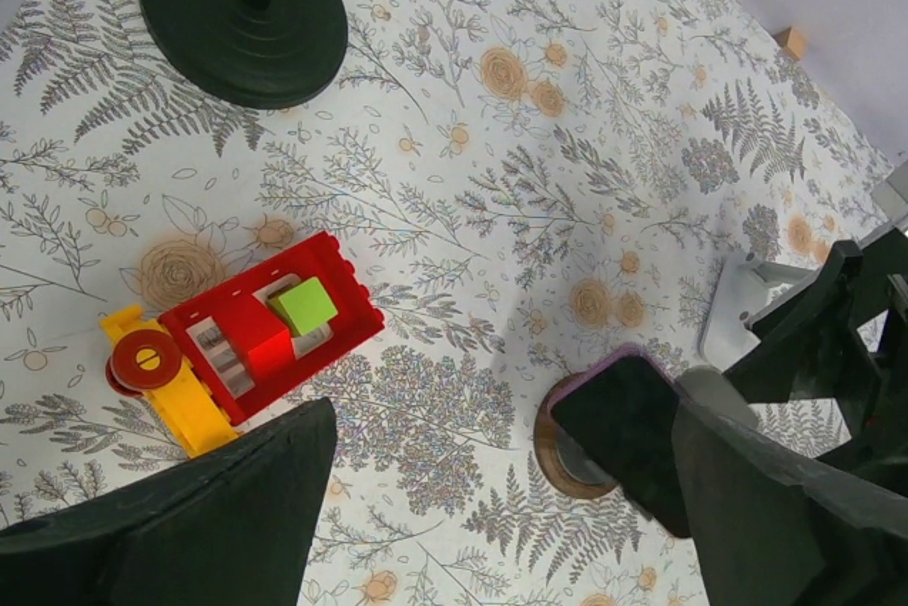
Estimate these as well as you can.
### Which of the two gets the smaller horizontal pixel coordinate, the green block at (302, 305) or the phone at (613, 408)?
the green block

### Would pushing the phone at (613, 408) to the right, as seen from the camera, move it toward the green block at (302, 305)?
no

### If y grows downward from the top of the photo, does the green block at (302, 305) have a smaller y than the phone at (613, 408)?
yes

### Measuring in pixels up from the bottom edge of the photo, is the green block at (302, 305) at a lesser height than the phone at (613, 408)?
no

